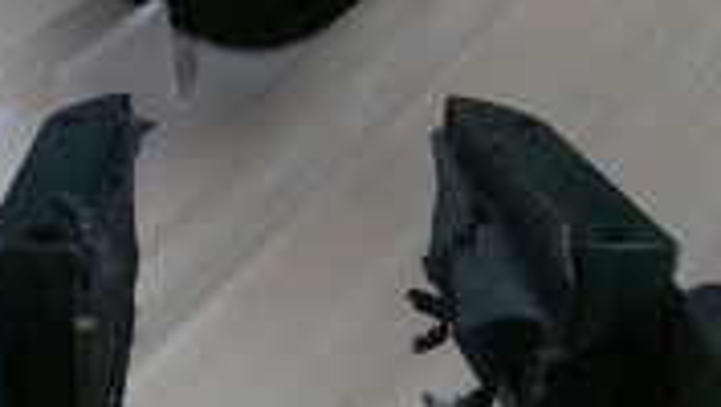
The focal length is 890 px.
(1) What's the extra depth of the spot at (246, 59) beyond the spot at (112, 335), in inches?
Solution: ~6 inches
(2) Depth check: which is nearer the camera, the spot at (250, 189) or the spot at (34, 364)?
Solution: the spot at (34, 364)
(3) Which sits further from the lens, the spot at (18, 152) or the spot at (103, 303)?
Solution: the spot at (18, 152)
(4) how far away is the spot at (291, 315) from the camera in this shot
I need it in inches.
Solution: ~9 inches
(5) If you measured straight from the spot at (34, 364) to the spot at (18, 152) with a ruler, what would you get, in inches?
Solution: ~4 inches
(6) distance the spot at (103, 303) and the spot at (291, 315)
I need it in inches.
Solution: ~5 inches
